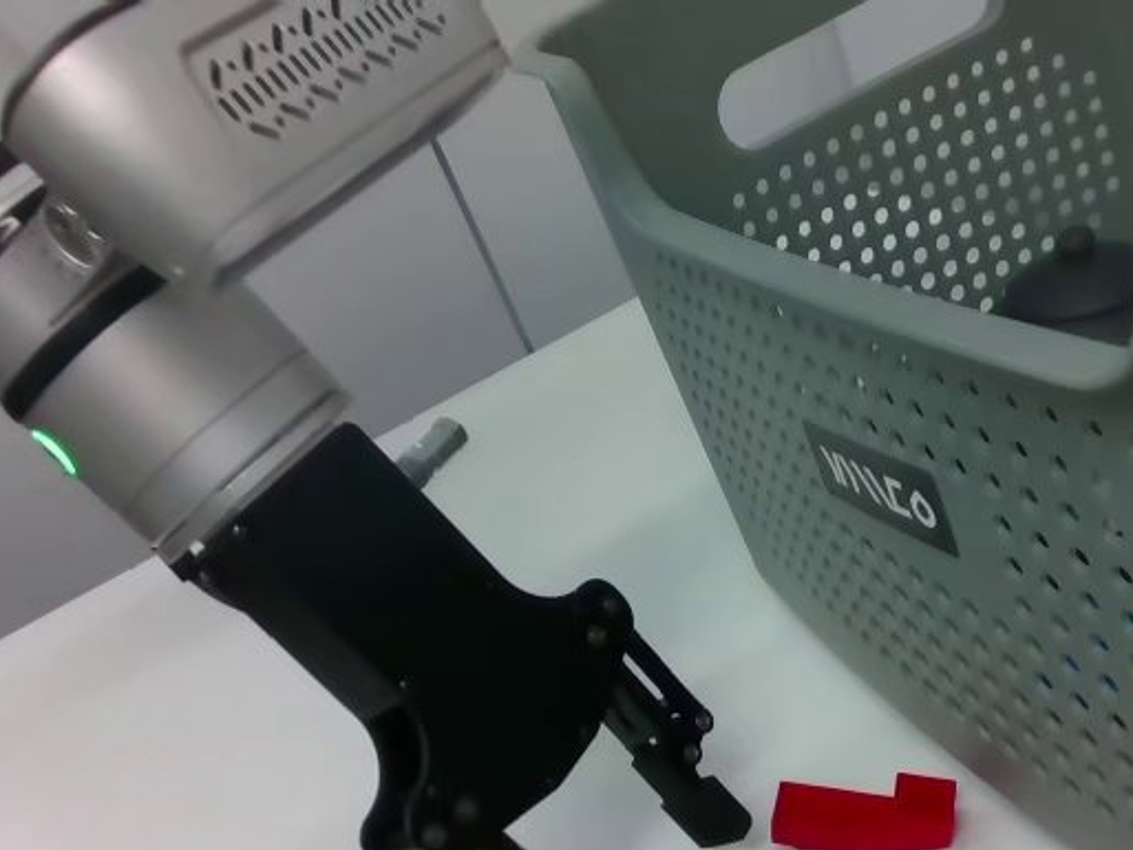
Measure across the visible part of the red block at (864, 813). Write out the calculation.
True span ≈ 4.7 cm
Opposite edges: (774, 813), (953, 813)
Span in the image = 953 - 774 = 179 px
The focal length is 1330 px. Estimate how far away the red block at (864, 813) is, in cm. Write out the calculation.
Distance = focal length * true span / span in the image = 1330 * 4.7 / 179 = 34.9 cm
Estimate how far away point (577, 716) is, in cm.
29.8
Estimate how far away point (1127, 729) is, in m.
0.266
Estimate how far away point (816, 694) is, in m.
0.412
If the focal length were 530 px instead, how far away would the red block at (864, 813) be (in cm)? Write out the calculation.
Distance = focal length * true span / span in the image = 530 * 4.7 / 179 = 13.9 cm
